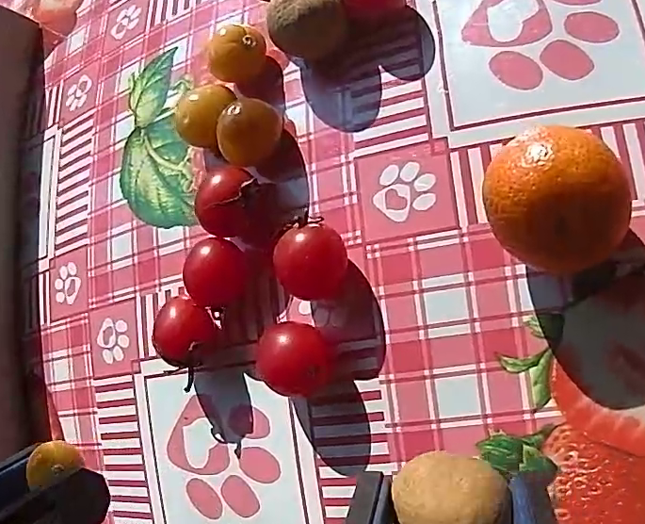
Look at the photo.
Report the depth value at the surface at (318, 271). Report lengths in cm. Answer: Approx. 16.5 centimeters
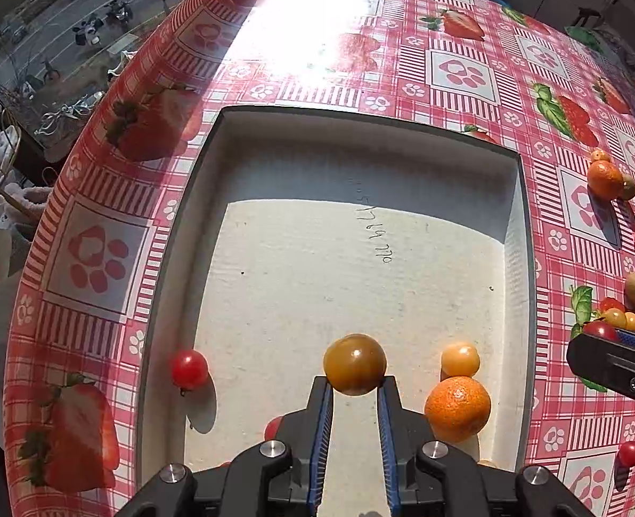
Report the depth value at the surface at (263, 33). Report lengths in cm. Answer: Approx. 30.3 centimeters
